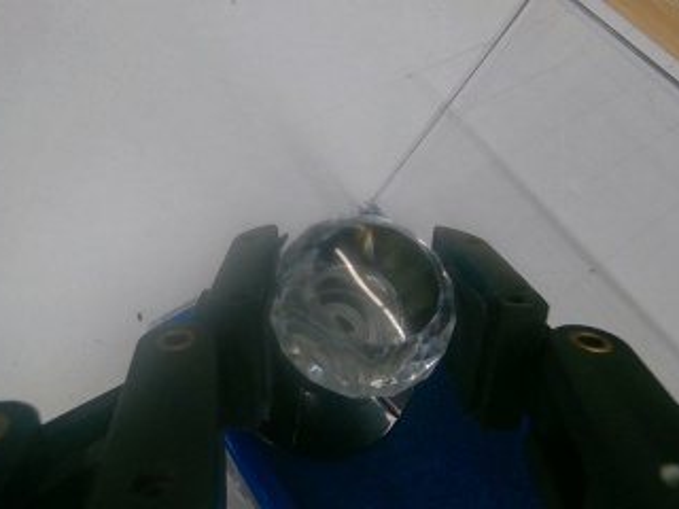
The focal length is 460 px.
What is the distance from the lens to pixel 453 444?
5.38 inches

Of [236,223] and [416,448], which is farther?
[236,223]

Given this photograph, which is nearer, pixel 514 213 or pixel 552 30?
pixel 514 213

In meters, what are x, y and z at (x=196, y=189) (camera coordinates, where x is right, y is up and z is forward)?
(-0.055, 0.025, 0.175)

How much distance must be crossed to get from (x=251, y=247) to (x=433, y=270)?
0.122 ft

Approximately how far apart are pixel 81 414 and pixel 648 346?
19.4 cm

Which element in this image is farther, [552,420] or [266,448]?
[266,448]

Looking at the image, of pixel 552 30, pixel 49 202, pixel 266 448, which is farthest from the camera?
pixel 552 30

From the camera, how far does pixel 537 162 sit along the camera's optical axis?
215 mm

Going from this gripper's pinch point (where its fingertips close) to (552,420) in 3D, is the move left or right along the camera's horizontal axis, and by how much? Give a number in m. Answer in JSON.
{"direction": "right", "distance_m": 0.028}

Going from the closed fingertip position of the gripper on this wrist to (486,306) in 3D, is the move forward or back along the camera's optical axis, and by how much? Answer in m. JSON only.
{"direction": "back", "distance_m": 0.033}

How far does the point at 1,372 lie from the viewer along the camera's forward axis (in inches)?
5.31

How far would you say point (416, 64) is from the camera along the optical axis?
23.0 cm

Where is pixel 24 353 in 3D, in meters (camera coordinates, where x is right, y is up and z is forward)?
(-0.098, -0.031, 0.139)

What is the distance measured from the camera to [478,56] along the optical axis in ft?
0.792

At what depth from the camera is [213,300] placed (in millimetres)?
78

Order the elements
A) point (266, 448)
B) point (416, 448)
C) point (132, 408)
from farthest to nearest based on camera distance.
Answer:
point (416, 448) > point (266, 448) > point (132, 408)

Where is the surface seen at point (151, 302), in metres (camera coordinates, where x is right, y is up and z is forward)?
(-0.064, -0.016, 0.153)

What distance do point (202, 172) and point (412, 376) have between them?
0.422 feet

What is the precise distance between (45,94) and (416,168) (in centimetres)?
15.8

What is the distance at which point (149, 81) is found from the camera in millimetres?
196

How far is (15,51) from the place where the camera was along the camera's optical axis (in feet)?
0.623

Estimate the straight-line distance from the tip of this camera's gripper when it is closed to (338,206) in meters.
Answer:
0.076

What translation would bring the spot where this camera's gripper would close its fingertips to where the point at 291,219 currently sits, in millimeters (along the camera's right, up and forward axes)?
(-22, 20, 65)

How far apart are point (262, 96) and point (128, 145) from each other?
0.061 m

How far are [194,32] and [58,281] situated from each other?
0.132 m

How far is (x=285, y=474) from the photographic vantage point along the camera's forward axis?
0.369ft
